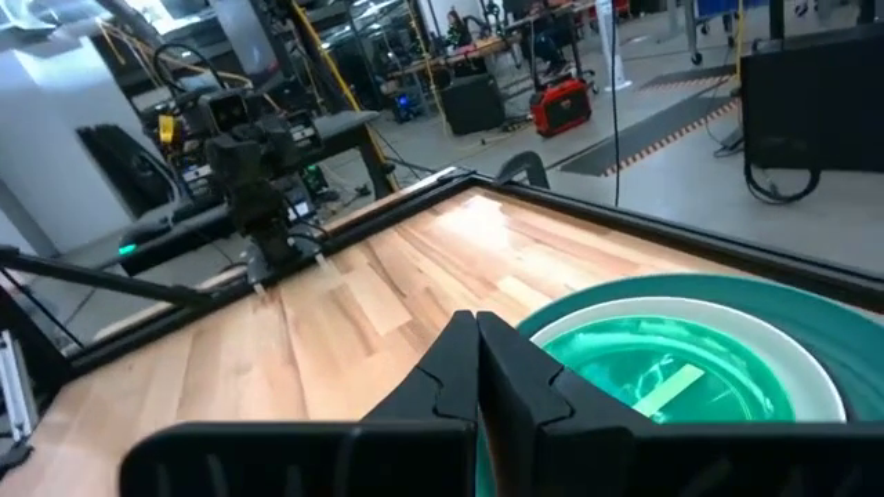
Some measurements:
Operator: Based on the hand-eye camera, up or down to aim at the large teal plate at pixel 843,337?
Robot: Down
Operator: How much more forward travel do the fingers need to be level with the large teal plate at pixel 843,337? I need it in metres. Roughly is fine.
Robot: 0.12 meters
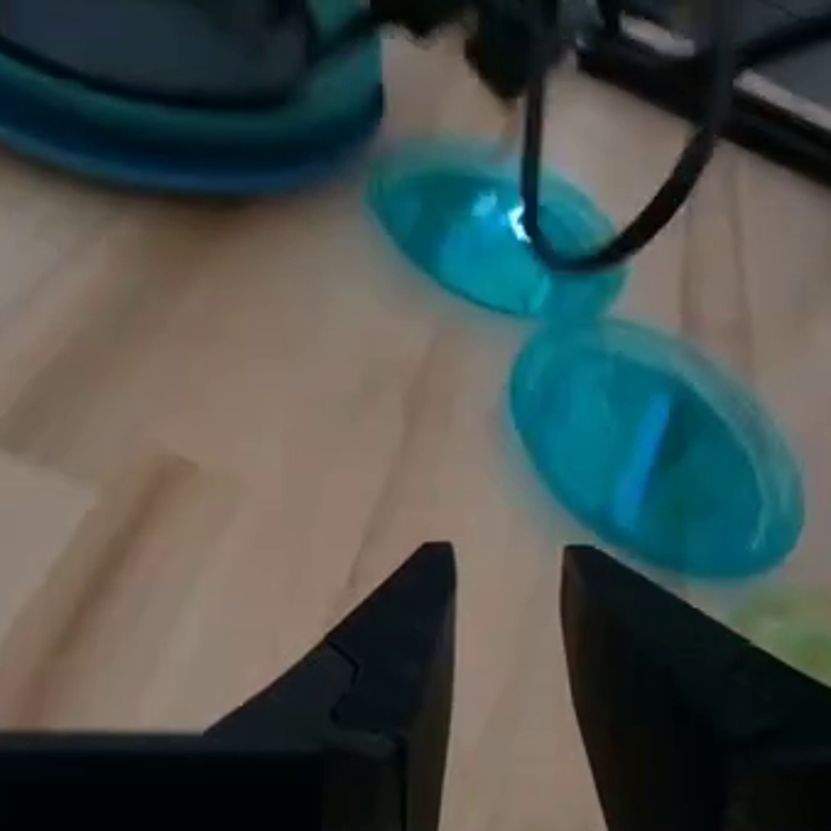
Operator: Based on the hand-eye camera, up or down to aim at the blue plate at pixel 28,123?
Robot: Up
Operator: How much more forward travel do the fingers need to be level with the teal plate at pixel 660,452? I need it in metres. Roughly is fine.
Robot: 0.27 meters
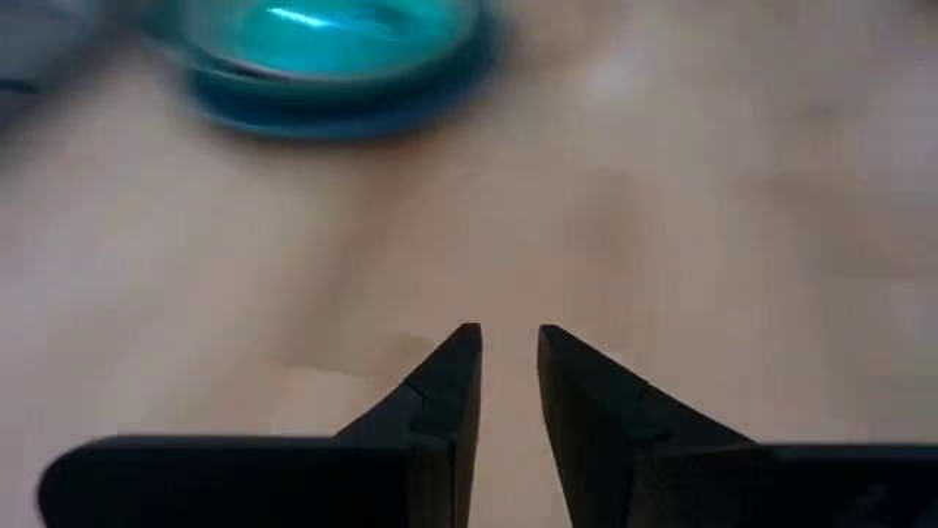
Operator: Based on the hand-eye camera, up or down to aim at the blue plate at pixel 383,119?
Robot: Up
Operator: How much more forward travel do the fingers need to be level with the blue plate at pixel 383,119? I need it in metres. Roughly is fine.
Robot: 0.22 meters
